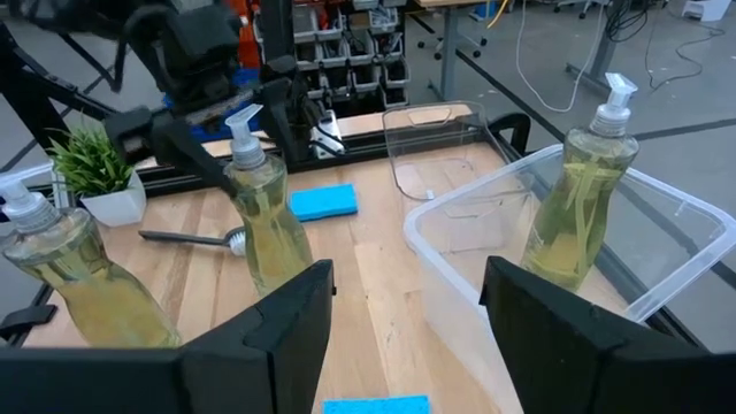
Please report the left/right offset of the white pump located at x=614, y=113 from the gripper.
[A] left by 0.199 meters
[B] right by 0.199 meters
B
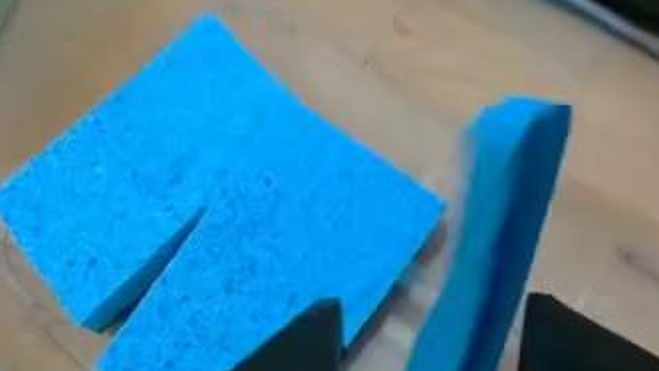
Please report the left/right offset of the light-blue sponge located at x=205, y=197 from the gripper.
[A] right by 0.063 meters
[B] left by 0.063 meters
B
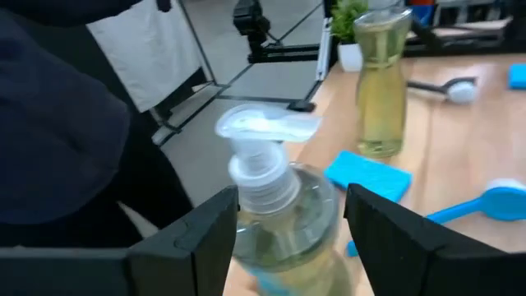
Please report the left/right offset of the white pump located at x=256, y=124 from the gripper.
Left by 0.014 meters.
